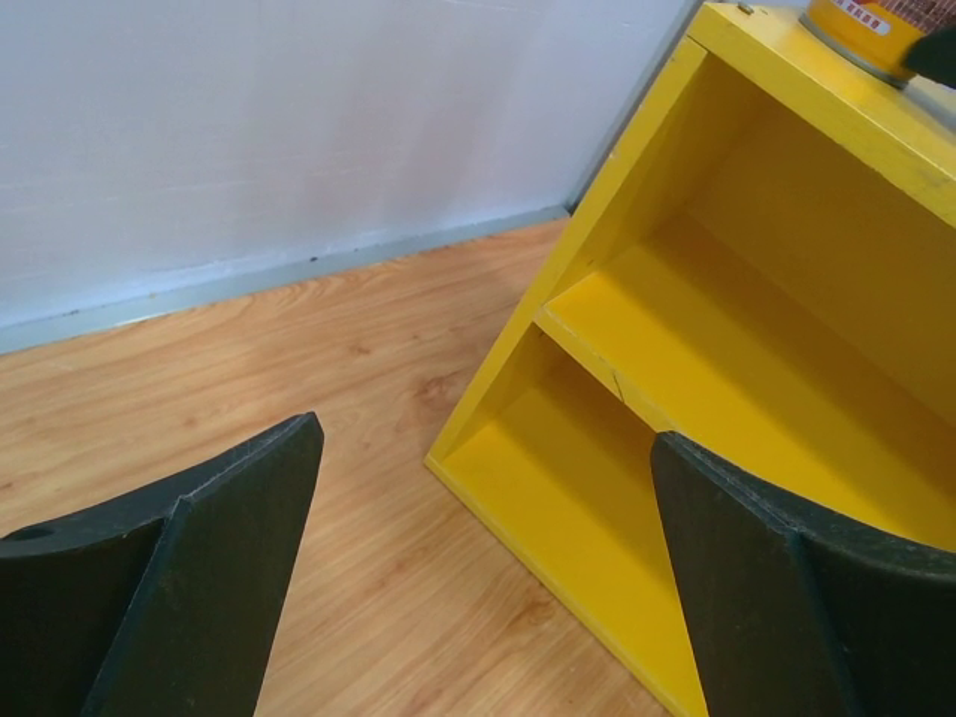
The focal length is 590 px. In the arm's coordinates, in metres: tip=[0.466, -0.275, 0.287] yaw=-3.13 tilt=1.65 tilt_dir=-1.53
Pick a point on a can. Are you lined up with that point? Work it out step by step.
Can: at (874, 33)
Going straight down, the gripper lands at: (318, 707)
Gap right in the picture ~ 0.155 m
Gap up in the picture ~ 0.215 m
Picture right, in the arm's axes = (cos(yaw), sin(yaw)) = (cos(-3.13), sin(-3.13)) = (-1.000, -0.012)
Picture up, in the arm's axes = (-sin(yaw), cos(yaw)) = (0.012, -1.000)
Move = gap right * picture right + gap up * picture up = 0.155 * (-1.000, -0.012) + 0.215 * (0.012, -1.000) = (-0.152, -0.217) m
New position = tip + move = (0.466, -0.275) + (-0.152, -0.217) = (0.314, -0.492) m
Length of the move = sqrt((-0.152)**2 + (-0.217)**2) = 0.265 m
Lined up (within 0.02 m)? 0.265 >= 0.02, so no
